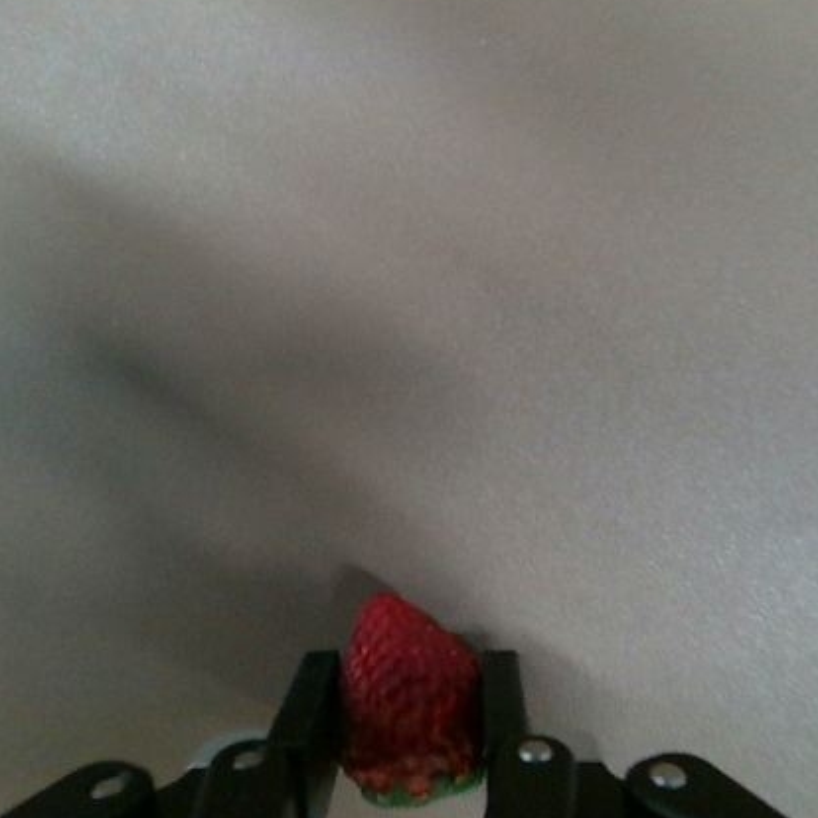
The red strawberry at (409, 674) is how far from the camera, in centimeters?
13.3 cm.
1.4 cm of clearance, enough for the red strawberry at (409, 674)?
No.
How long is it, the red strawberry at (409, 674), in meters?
0.034 m.
